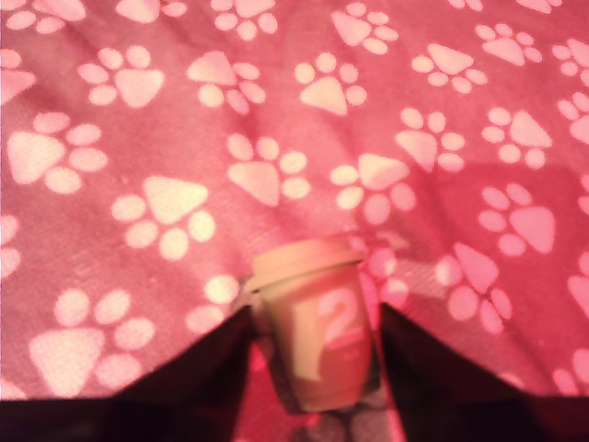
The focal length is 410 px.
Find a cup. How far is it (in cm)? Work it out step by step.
Position in the image: (306, 281)
Opposite edges: (300, 242), (324, 410)
Span in the image = sqrt((324 - 300)**2 + (410 - 242)**2) = 170 px
True span ~ 4.5 cm
Distance = focal length * true span / span in the image = 410 * 4.5 / 170 = 10.9 cm
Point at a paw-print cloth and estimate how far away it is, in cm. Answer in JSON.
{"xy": [185, 138], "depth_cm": 15.7}
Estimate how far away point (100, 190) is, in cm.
14.4
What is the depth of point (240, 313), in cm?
12.1
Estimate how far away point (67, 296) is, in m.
0.128
